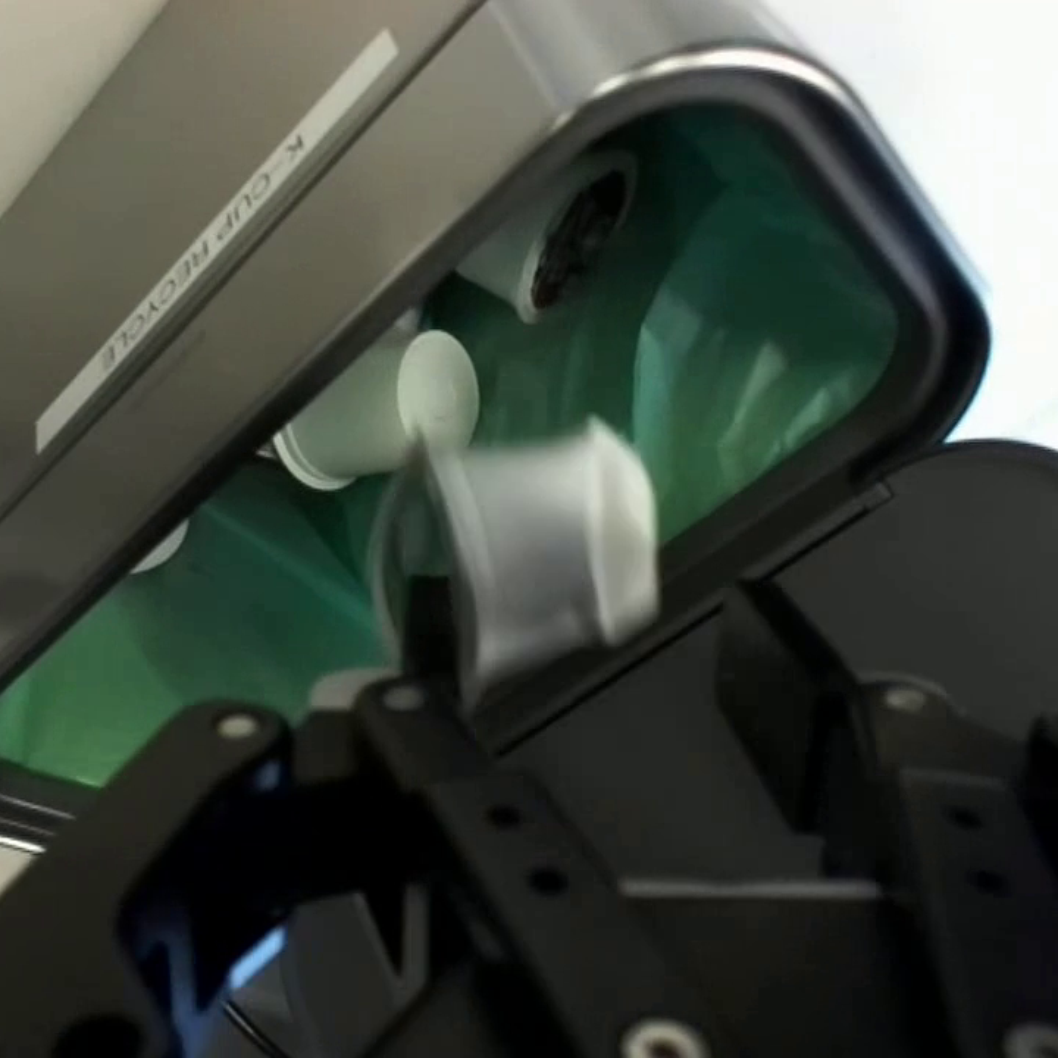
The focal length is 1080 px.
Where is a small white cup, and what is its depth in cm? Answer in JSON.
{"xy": [522, 266], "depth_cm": 26.9}
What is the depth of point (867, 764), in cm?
10.9
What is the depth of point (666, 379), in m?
0.255
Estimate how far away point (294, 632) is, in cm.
31.1
